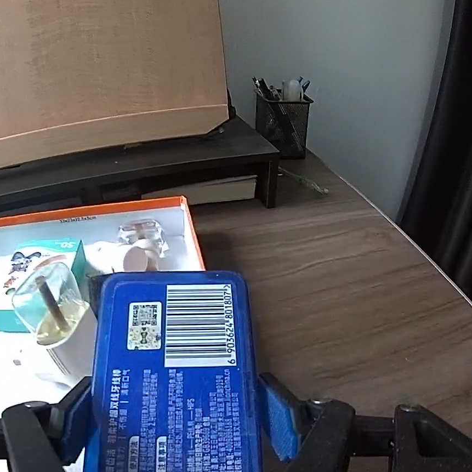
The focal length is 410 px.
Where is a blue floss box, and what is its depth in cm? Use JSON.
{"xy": [174, 363], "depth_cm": 12.8}
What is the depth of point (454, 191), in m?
0.69
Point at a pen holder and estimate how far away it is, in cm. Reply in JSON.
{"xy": [280, 120], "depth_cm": 57.4}
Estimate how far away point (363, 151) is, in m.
0.73
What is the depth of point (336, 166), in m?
0.75
